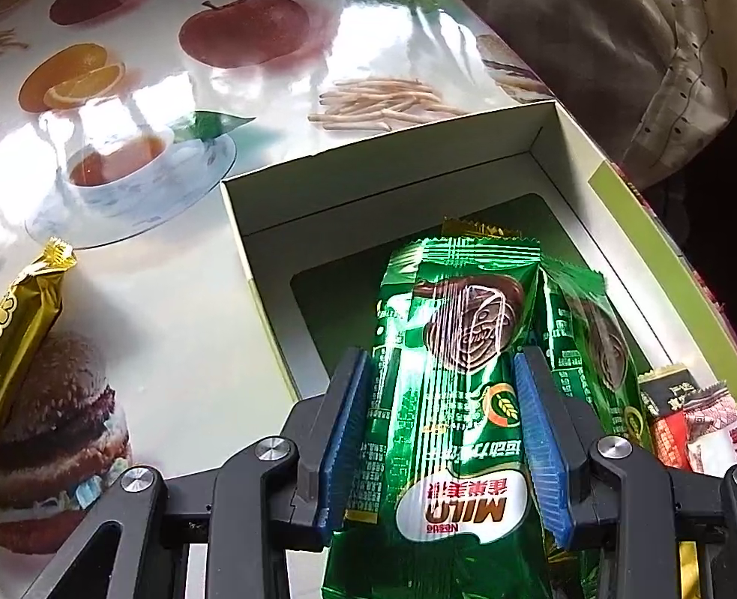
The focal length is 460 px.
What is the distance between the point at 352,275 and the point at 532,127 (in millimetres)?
108

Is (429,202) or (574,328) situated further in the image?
(429,202)

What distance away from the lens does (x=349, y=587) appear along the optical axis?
98 mm

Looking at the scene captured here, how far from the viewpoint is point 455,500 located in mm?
99

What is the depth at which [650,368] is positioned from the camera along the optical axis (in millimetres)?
167

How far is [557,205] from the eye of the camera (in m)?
0.197

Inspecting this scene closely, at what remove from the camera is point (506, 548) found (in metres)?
0.092

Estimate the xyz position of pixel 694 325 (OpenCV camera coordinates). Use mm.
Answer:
(129, 14, 152)

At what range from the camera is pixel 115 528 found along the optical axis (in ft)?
0.212

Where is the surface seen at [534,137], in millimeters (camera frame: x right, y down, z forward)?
(78, -77, 199)

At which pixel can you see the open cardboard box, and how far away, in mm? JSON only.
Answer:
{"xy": [322, 191], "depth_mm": 171}

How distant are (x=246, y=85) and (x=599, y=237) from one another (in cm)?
19.2

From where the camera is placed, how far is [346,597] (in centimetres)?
9.7

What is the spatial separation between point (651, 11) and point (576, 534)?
54.8 cm

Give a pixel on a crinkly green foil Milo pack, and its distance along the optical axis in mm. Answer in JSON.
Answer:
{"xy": [452, 414], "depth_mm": 110}

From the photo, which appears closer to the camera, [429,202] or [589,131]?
[429,202]

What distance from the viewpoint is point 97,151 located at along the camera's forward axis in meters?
0.194

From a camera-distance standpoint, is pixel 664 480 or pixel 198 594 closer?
pixel 664 480

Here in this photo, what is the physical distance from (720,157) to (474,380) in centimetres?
80.7
